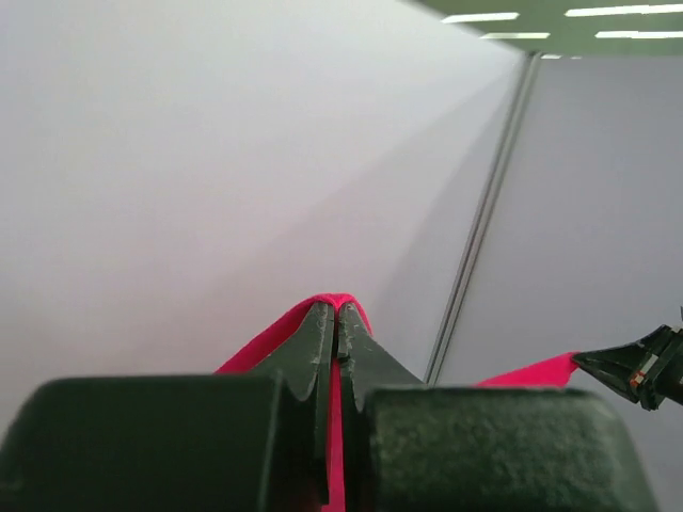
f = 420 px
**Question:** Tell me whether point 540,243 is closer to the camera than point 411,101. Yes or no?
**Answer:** no

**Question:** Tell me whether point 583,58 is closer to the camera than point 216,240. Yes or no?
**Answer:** no

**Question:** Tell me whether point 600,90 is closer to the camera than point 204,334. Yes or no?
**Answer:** no

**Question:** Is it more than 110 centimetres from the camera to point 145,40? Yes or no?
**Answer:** no

